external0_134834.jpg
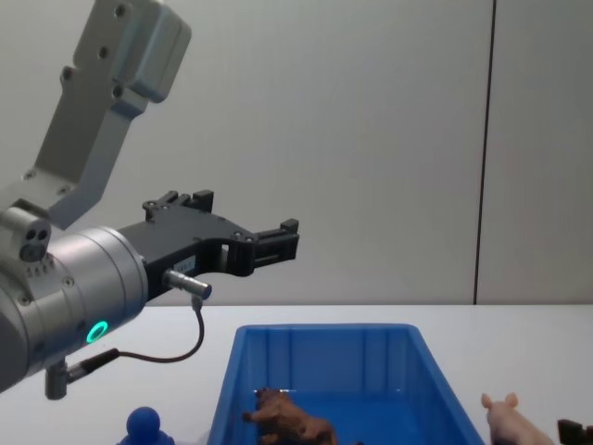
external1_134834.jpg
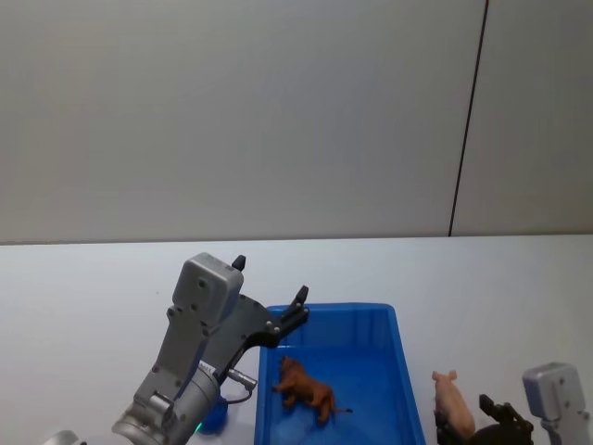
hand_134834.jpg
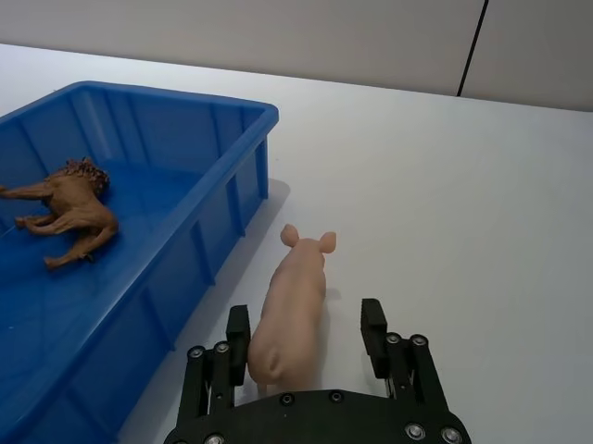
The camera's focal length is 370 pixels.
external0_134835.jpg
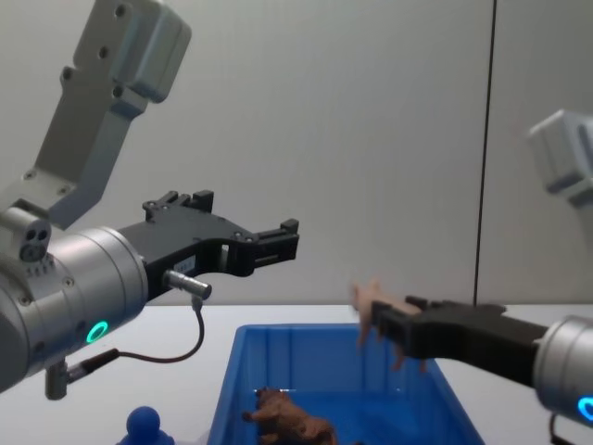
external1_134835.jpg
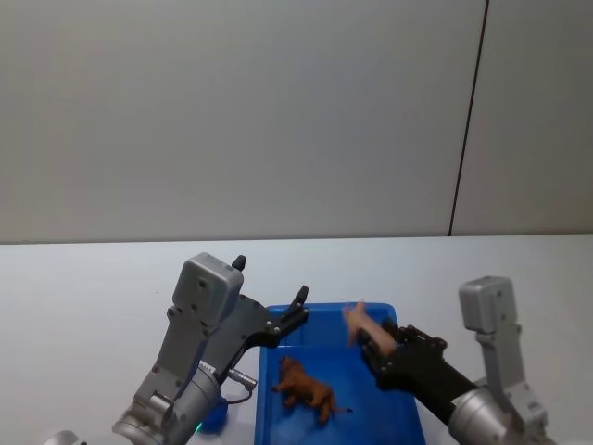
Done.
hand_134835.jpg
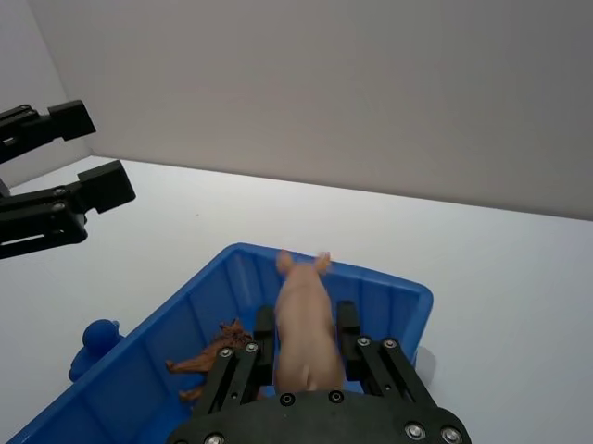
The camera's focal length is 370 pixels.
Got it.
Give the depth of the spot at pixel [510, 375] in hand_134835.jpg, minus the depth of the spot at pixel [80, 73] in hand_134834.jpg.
-246 mm.
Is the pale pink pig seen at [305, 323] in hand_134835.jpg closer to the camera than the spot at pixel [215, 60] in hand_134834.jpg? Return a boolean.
True
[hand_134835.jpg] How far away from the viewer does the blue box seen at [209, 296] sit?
300 mm.
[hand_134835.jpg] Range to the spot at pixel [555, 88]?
377 mm.
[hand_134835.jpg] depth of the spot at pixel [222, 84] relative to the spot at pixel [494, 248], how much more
174 mm.
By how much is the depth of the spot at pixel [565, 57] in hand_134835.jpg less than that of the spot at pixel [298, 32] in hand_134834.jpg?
121 mm.
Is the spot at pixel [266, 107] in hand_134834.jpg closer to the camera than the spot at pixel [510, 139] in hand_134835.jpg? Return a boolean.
True
